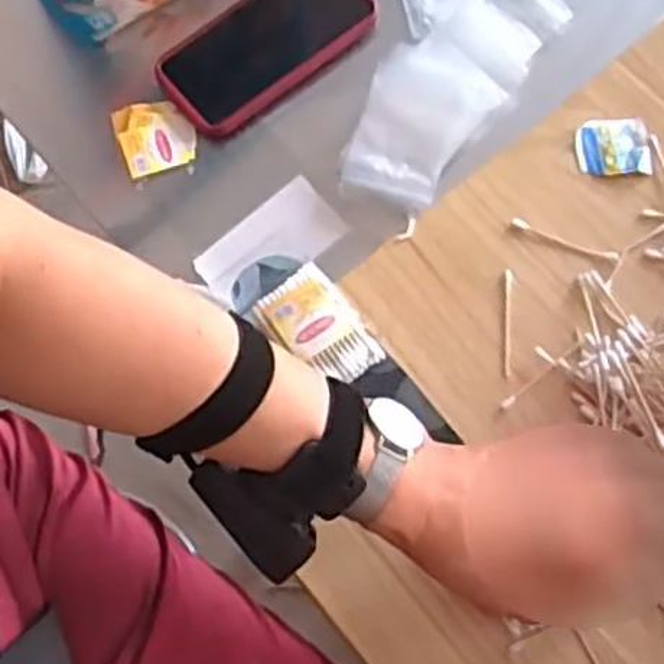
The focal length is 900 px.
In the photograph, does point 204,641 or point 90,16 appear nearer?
point 204,641

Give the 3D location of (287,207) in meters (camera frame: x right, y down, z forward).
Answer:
(-0.033, -0.093, 0.667)

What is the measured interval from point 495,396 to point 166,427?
23.1 cm

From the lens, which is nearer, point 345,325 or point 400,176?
point 345,325

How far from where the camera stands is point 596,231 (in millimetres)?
587

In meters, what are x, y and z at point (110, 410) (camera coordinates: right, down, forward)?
(-0.096, 0.034, 0.395)

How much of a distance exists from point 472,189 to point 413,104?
0.337 feet

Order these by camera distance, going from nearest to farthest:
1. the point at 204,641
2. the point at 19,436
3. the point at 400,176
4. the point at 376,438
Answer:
the point at 376,438
the point at 204,641
the point at 19,436
the point at 400,176

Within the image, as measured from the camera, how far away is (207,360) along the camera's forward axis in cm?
38.4

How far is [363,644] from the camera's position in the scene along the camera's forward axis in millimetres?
507

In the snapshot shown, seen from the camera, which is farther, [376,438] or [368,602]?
[368,602]

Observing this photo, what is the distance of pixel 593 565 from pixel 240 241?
334 mm

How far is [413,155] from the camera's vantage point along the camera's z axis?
650 millimetres

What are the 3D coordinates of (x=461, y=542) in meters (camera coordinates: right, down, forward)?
(0.062, 0.101, 0.435)

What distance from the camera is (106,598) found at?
1.541ft

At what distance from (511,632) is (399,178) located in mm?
319

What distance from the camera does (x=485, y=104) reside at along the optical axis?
65.8 cm

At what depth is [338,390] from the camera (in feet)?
1.434

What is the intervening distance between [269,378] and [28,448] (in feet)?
0.643

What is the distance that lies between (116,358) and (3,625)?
14.1cm

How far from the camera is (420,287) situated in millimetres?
577

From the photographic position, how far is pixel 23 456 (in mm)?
516

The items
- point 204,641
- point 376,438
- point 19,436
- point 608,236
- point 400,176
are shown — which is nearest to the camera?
point 376,438
